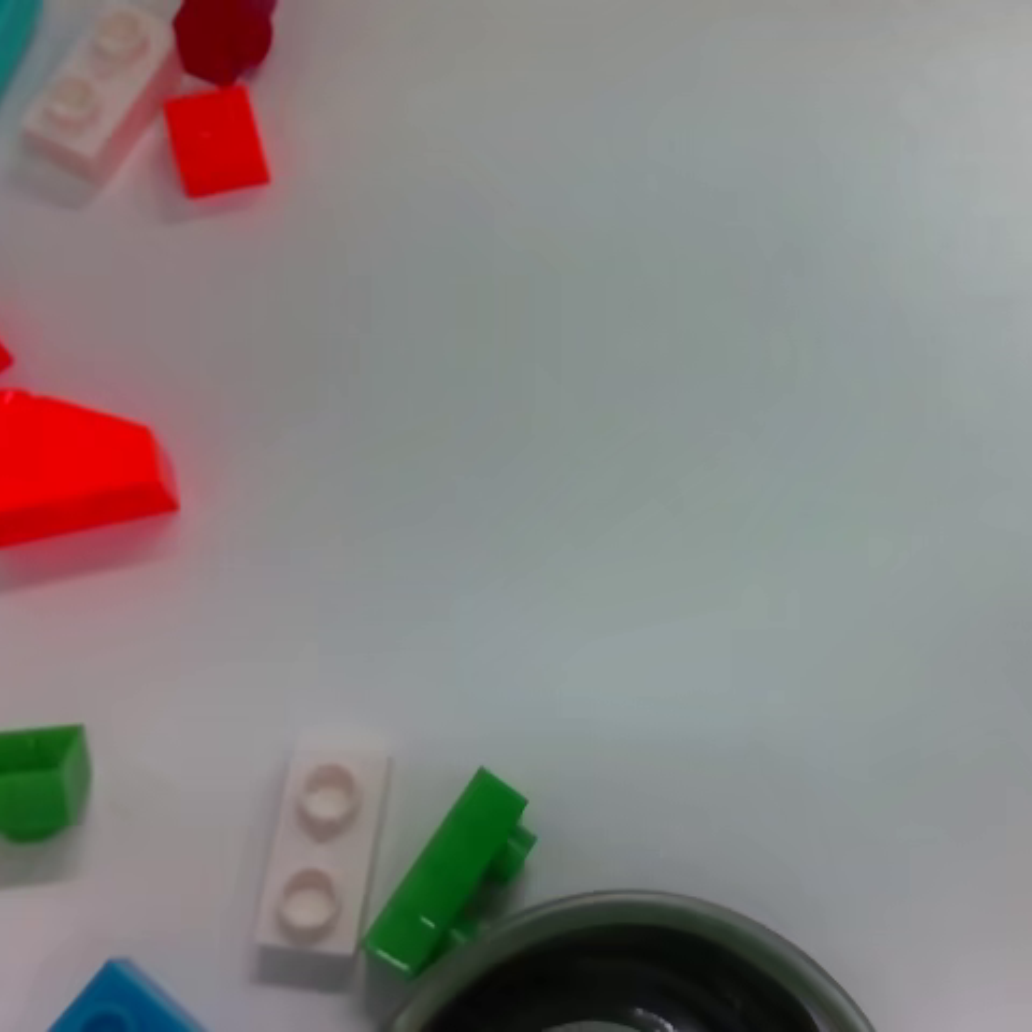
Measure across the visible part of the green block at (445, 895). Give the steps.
Real span ~ 3.2 cm
Endpoints: (396, 969), (517, 791)
Span in the image = sqrt((517 - 396)**2 + (969 - 791)**2) = 215 px
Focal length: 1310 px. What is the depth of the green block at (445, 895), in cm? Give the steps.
Depth = focal length * real span / span in the image = 1310 * 3.2 / 215 = 19.5 cm
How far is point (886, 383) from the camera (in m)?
0.24
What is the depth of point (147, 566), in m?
0.23
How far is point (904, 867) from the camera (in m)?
0.22
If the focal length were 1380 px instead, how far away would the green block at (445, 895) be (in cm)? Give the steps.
Depth = focal length * real span / span in the image = 1380 * 3.2 / 215 = 20.5 cm
